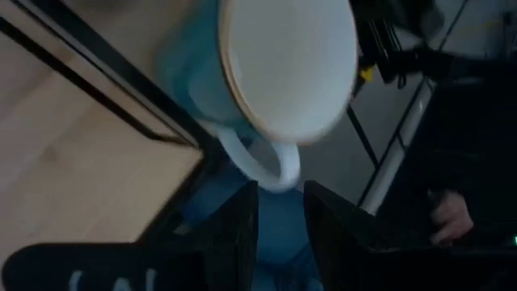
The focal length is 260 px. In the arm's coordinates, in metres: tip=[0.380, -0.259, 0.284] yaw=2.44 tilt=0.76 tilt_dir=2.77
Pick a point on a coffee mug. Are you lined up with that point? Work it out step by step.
Coffee mug: pixel (257, 65)
Going straight down, the gripper lands at: (113, 143)
Gap right in the picture ~ 0.004 m
Gap up in the picture ~ 0.056 m
Picture right, in the arm's axes = (cos(yaw), sin(yaw)) = (cos(2.44), sin(2.44)) = (-0.764, 0.645)
Picture up, in the arm's axes = (-sin(yaw), cos(yaw)) = (-0.645, -0.764)
Move = gap right * picture right + gap up * picture up = 0.004 * (-0.764, 0.645) + 0.056 * (-0.645, -0.764) = (-0.039, -0.040) m
Target = tip + move = (0.380, -0.259) + (-0.039, -0.040) = (0.341, -0.299) m
Length of the move = sqrt((-0.039)**2 + (-0.040)**2) = 0.056 m
Lined up (within 0.02 m)? 0.056 >= 0.02, so no
